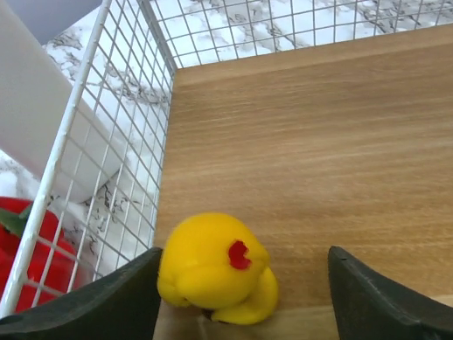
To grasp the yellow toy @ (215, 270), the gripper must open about 3.0 cm.
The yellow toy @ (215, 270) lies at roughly 10.3 cm from the camera.
